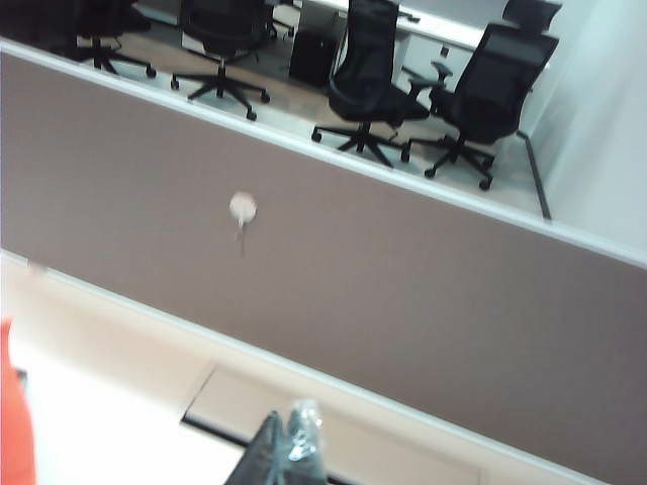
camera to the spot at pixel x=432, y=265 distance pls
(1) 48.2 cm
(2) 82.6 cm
(1)
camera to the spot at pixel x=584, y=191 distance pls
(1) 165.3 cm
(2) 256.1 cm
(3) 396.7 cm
(2)
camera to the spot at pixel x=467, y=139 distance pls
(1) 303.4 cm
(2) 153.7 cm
(1)
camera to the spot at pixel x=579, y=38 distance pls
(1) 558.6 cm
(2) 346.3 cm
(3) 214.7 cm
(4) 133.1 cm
(2)
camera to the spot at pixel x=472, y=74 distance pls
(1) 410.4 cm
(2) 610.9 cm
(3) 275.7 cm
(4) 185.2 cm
(3)
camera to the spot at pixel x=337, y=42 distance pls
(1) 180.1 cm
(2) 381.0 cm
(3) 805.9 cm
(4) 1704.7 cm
(2)
